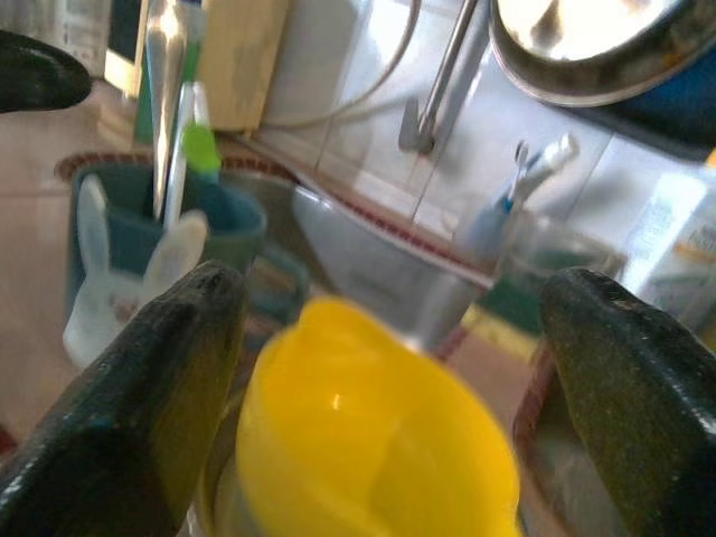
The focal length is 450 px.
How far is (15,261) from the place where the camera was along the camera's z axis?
10.78 inches

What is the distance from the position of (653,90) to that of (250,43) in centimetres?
51.2

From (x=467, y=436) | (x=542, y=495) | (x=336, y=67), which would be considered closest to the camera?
(x=467, y=436)

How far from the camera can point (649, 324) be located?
2.83 inches

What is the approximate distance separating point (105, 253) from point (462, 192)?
0.523 m

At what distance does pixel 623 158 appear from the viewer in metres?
0.527

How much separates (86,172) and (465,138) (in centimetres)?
51.5

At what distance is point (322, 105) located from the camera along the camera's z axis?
2.345ft

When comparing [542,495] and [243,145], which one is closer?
[542,495]

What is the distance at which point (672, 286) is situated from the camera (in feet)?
1.470

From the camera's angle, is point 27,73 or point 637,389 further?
point 27,73

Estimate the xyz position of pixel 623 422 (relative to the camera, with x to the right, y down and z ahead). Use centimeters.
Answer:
(4.3, 2.6, 7.3)

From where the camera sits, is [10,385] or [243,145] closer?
[10,385]

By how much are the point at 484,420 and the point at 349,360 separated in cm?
6.8

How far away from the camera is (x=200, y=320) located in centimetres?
7.3

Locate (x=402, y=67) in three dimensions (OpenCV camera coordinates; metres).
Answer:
(0.061, -0.278, 0.640)

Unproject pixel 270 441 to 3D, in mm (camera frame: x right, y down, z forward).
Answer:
(-27, 55, 138)

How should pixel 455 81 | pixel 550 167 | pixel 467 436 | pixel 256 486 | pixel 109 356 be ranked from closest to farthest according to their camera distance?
pixel 109 356, pixel 256 486, pixel 467 436, pixel 550 167, pixel 455 81

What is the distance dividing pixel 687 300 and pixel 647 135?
0.182 metres

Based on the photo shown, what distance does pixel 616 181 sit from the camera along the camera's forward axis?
0.534m

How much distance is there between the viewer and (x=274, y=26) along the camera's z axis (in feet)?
2.196

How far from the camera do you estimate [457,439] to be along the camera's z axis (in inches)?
7.73

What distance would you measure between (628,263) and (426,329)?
240mm
